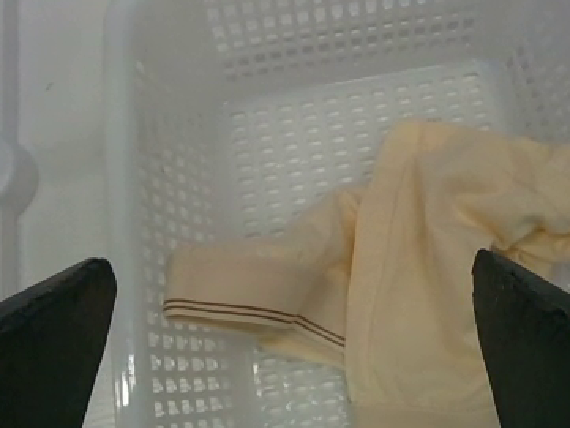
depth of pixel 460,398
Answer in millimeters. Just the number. 319
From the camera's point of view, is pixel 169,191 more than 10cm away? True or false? true
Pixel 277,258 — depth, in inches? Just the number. 12.7
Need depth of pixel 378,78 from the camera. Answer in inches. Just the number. 16.2
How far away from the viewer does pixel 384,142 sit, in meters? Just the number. 0.377
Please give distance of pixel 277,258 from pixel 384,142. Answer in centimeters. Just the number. 10.7
